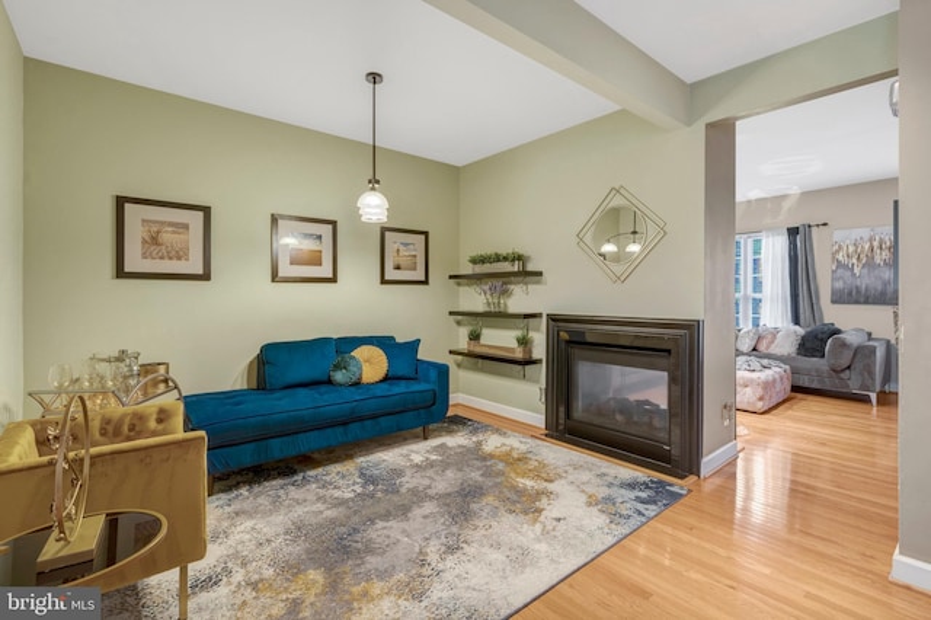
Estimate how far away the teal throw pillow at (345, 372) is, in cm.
364.6
